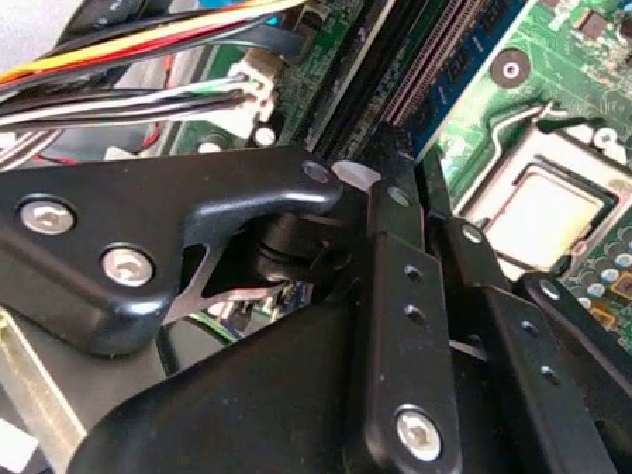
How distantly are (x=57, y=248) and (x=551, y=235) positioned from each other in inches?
6.34

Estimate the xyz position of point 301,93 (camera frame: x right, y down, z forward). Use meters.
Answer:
(-0.004, -0.044, 0.170)

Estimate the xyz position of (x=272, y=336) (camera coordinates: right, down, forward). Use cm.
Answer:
(-0.6, 1.4, 8.2)

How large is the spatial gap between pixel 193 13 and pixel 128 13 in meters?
0.01

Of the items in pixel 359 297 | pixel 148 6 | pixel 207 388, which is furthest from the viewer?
pixel 148 6

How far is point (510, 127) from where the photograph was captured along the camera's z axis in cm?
17.2

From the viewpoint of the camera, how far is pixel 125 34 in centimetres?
11.6

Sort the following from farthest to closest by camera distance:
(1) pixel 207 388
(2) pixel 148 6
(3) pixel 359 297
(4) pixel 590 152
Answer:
(4) pixel 590 152
(2) pixel 148 6
(3) pixel 359 297
(1) pixel 207 388

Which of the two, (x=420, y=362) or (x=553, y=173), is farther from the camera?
(x=553, y=173)

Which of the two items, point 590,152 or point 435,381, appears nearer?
point 435,381

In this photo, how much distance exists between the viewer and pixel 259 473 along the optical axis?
0.06 m

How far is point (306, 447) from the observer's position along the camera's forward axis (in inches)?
2.69

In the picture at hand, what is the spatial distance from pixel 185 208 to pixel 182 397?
3.3 centimetres

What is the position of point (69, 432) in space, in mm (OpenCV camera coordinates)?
(-29, 23, 69)

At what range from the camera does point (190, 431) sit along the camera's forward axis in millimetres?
64

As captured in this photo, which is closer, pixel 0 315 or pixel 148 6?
pixel 0 315

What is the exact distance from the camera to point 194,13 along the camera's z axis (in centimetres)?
11.8

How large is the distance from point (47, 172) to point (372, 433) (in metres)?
0.06

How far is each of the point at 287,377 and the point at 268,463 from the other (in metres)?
0.01

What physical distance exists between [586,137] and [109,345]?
0.508 feet

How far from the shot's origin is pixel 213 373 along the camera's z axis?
0.07 metres

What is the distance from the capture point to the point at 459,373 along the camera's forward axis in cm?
9.0

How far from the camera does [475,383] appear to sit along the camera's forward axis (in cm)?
8.9
